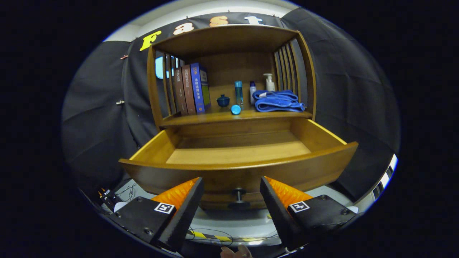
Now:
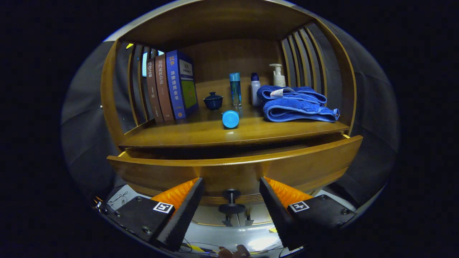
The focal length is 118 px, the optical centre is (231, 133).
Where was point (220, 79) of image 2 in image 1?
[227, 84]
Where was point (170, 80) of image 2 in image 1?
[194, 84]
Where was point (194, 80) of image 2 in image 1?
[208, 85]
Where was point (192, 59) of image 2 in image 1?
[206, 69]
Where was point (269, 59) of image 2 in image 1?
[263, 69]
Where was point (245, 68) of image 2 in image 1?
[246, 76]
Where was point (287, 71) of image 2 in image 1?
[277, 78]
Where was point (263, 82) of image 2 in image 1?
[258, 87]
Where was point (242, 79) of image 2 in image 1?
[243, 85]
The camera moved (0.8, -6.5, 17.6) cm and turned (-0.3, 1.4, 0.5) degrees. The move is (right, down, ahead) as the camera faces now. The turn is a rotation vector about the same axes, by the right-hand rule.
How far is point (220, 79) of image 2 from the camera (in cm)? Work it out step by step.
Match in image 1: (227, 84)
Lens distortion: too large to triangulate
Estimated depth ≈ 43.7 cm
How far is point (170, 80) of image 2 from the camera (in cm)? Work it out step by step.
Match in image 1: (194, 84)
Lens distortion: too large to triangulate
Estimated depth ≈ 29.5 cm
